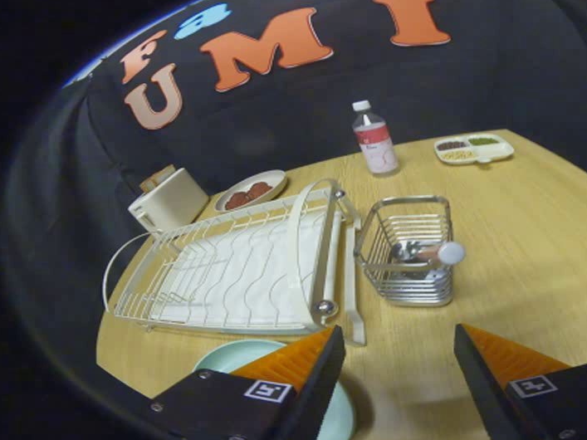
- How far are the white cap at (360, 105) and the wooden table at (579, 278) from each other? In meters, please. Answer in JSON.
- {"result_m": 0.459}
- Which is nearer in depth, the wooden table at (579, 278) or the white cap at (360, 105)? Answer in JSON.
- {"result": "wooden table"}
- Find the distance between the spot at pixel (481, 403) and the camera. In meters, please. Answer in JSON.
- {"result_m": 0.051}
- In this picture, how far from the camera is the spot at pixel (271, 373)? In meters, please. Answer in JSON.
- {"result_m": 0.093}
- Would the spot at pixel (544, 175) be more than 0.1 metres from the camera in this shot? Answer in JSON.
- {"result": true}
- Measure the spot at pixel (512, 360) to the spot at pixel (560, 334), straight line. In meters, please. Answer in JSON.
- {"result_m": 0.140}
